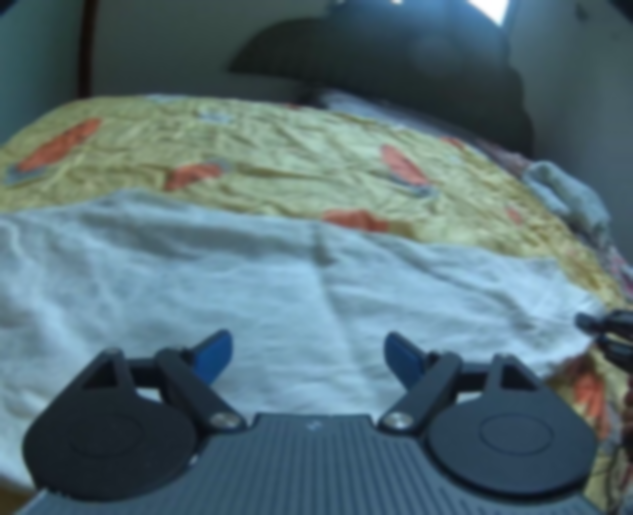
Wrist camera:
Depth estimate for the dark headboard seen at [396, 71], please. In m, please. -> 1.167 m
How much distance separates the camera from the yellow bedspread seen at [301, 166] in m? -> 0.384 m
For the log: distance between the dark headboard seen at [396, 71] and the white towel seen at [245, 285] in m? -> 1.437 m
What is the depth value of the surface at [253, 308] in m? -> 0.197 m
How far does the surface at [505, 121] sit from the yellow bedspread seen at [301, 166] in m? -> 1.765 m
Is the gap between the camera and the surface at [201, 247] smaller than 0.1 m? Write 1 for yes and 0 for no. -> 0
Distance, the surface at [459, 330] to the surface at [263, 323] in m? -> 0.162 m
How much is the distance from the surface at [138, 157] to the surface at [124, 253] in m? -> 0.193 m
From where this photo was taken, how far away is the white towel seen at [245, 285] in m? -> 0.208 m
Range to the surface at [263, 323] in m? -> 0.191 m
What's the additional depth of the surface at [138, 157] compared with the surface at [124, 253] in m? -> 0.119 m
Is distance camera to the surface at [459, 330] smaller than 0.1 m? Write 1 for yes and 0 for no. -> 0
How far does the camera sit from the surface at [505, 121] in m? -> 1.384 m
